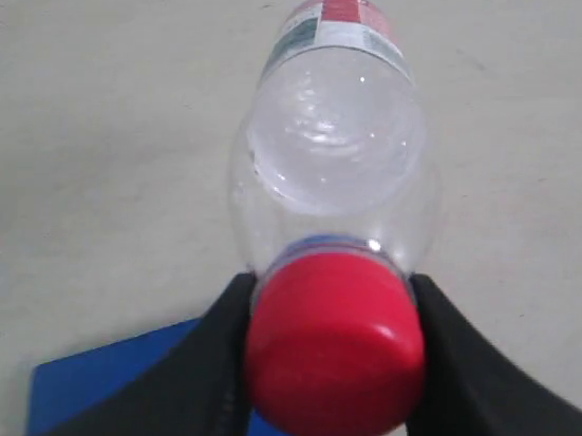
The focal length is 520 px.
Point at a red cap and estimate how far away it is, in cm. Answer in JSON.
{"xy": [336, 343], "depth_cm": 8.4}
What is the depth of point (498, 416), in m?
0.067
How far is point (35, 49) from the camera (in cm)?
54.6
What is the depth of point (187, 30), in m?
0.489
